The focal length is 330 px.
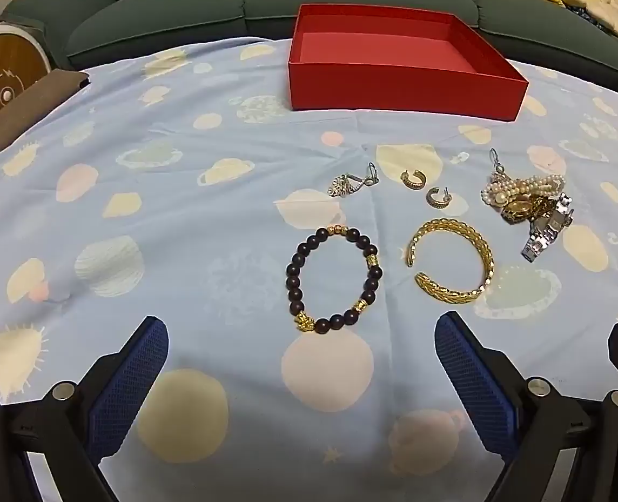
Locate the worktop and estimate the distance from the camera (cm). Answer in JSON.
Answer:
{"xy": [173, 199], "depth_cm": 23.6}

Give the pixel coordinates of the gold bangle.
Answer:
(456, 261)

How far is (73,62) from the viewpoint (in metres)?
0.857

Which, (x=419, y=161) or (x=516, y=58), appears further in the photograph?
(x=516, y=58)

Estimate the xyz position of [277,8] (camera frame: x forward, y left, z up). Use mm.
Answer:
(765, 88, 684)

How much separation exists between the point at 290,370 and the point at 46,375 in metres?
0.157

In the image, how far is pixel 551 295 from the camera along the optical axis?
0.177m

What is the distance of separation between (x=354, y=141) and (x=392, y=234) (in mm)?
100

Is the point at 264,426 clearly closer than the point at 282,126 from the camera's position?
Yes

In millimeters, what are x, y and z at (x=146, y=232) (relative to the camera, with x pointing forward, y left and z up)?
(216, 114, 11)

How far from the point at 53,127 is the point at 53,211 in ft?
0.611

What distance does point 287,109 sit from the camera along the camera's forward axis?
30.2cm

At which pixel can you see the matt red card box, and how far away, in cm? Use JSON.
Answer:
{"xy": [405, 85], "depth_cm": 27.0}

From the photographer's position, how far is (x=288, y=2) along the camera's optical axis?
2.481 ft

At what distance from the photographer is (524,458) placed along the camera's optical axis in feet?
0.153

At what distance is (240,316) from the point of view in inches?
7.20

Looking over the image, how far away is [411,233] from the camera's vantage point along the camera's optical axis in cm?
21.3

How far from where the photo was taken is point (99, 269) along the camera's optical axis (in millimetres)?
186

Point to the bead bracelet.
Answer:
[332, 280]

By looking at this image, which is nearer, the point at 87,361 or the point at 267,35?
the point at 87,361

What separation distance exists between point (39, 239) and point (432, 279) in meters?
0.308
